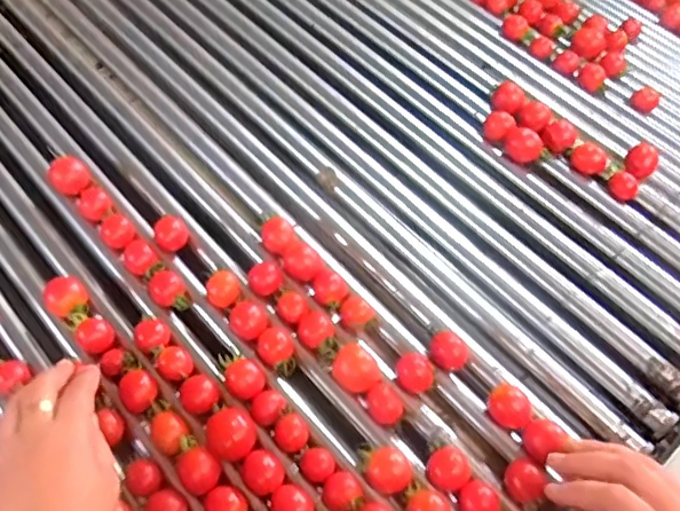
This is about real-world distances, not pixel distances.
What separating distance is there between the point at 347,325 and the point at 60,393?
206 mm

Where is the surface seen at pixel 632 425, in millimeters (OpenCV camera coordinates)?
(211, 123, 467)

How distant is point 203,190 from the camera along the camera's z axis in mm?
576

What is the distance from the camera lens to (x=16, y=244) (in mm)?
550

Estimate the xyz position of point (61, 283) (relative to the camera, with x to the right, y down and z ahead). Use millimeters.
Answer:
(-216, 22, 501)

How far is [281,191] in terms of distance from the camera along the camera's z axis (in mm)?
570

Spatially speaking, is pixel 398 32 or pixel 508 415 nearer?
pixel 508 415

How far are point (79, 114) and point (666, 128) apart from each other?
1.908 feet

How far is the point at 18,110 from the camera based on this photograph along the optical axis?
61.4 cm

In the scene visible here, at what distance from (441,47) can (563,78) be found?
0.431 ft

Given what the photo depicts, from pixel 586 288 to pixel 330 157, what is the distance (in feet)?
0.806

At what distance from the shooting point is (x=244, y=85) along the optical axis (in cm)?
63.0

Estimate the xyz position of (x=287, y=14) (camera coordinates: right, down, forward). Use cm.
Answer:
(-5.5, -25.3, 68.0)

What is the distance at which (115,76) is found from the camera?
639 mm

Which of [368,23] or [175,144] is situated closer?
[175,144]

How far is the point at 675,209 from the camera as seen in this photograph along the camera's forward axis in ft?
1.830

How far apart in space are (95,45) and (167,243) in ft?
0.876

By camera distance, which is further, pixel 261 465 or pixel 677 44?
pixel 677 44

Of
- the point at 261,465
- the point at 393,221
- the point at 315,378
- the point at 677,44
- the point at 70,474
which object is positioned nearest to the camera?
the point at 70,474

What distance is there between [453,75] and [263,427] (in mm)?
386

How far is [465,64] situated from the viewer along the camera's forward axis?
0.648 meters

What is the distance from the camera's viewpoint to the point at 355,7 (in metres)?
0.689

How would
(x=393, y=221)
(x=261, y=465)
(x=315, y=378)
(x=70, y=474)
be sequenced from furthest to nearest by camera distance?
(x=393, y=221)
(x=315, y=378)
(x=261, y=465)
(x=70, y=474)
